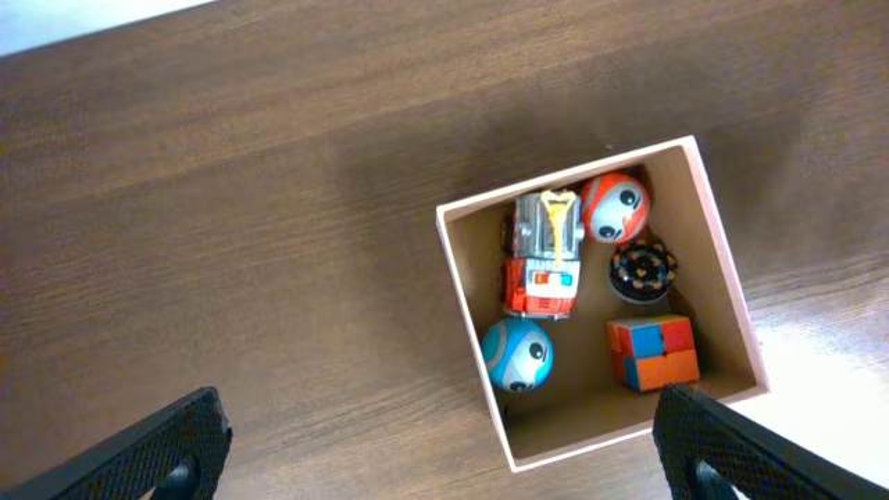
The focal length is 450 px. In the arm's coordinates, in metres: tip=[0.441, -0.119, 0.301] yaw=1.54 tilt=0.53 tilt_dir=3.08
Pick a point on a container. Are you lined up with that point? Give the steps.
Container: at (467, 314)
Going straight down, the gripper lands at: (437, 314)
Gap right in the image: about 0.021 m
Gap up in the image: about 0.006 m
Image right, in the arm's axes = (cos(yaw), sin(yaw)) = (cos(1.54), sin(1.54)) = (0.031, 1.000)
Image up, in the arm's axes = (-sin(yaw), cos(yaw)) = (-1.000, 0.031)
Move = gap right * image right + gap up * image up = 0.021 * (0.031, 1.000) + 0.006 * (-1.000, 0.031) = (-0.005, 0.021) m
Target = tip + move = (0.441, -0.119) + (-0.005, 0.021) = (0.436, -0.098) m
Distance to move = sqrt((-0.005)^2 + 0.021^2) = 0.022 m
Lined up (within 0.02 m)? 0.022 >= 0.02, so no
